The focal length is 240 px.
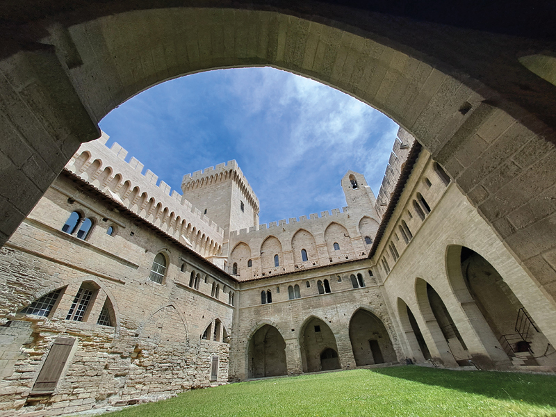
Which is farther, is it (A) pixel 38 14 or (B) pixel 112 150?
(B) pixel 112 150

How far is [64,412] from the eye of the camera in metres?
7.44

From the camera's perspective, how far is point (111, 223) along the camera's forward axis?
1091 centimetres

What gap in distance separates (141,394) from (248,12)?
43.6ft

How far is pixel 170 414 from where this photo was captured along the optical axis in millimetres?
6387

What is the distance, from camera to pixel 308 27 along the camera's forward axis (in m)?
2.60

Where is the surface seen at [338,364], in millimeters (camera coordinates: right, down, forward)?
(4774, 12391, 18859)

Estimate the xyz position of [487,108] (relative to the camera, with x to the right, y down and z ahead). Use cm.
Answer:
(168, -80, 191)

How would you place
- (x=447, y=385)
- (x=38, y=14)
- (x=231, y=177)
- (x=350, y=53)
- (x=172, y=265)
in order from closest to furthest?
1. (x=38, y=14)
2. (x=350, y=53)
3. (x=447, y=385)
4. (x=172, y=265)
5. (x=231, y=177)

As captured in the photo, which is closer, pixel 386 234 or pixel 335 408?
pixel 335 408

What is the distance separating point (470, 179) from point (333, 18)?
213 cm

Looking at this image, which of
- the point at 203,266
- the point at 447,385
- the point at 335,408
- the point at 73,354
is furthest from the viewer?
the point at 203,266

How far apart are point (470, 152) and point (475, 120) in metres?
0.26

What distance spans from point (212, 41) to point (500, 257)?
8926 millimetres

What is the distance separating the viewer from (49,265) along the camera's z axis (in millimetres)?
8219

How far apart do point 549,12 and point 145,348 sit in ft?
46.9

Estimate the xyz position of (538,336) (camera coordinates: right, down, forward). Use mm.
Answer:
(10251, 5009, 9328)

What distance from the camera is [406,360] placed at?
48.5 ft

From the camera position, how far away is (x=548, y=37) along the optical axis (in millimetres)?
2270

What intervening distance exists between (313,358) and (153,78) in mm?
21735

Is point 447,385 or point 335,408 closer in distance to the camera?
point 335,408

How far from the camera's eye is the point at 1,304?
6879 mm

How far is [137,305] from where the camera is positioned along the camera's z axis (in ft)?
35.0
